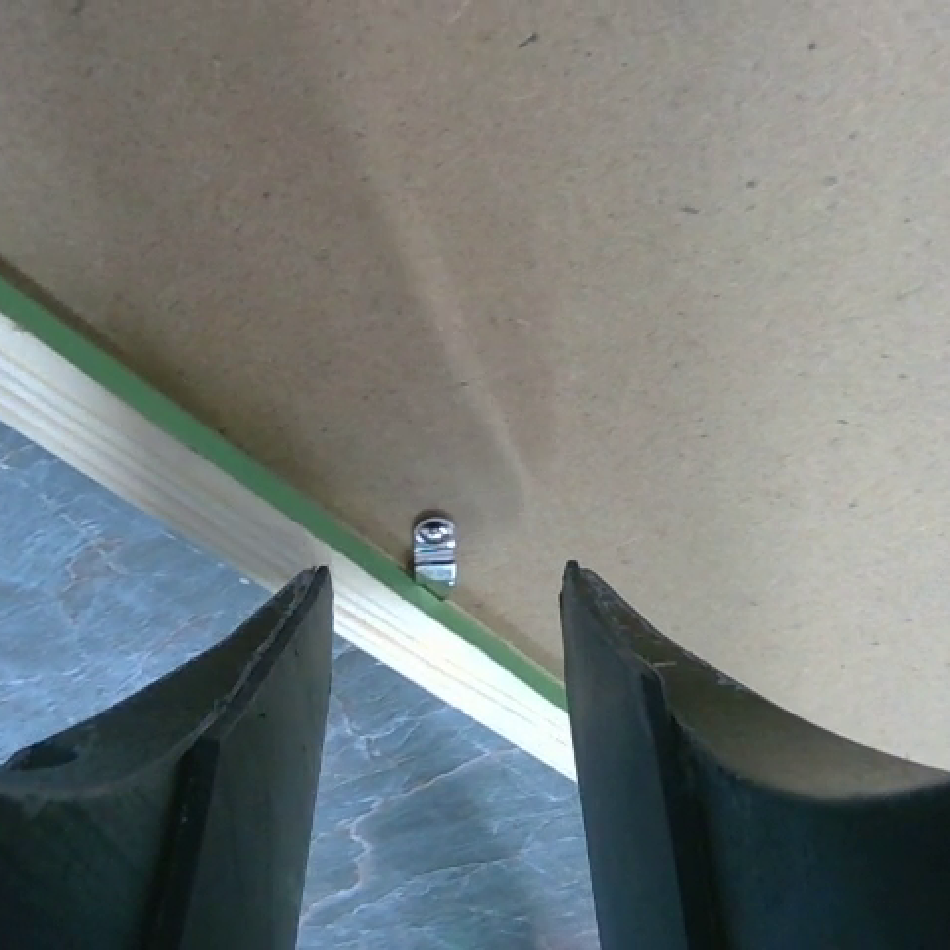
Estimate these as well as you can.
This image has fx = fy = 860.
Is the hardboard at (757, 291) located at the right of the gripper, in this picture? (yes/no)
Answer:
yes
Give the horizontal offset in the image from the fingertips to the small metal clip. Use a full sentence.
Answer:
To be in line with the small metal clip, the fingertips should slide 0.2 cm left.
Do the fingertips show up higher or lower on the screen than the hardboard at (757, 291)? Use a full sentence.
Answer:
The fingertips are lower in the picture.
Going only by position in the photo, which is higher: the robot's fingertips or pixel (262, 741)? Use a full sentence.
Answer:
The robot's fingertips are higher in the photo.
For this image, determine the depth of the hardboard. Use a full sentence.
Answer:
The estimated depth of the hardboard from the camera is 13.9 cm.
